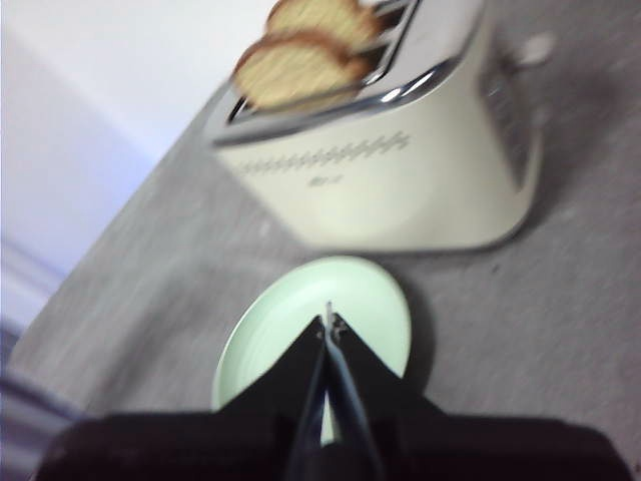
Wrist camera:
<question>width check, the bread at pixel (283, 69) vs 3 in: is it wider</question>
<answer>no</answer>
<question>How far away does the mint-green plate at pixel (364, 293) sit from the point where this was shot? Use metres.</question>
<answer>0.42 m</answer>
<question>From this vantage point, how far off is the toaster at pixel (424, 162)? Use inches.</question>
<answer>12 in</answer>
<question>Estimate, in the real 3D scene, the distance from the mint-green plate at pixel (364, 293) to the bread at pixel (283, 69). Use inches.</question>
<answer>8 in</answer>
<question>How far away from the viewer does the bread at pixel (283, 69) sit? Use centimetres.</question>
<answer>33 cm</answer>
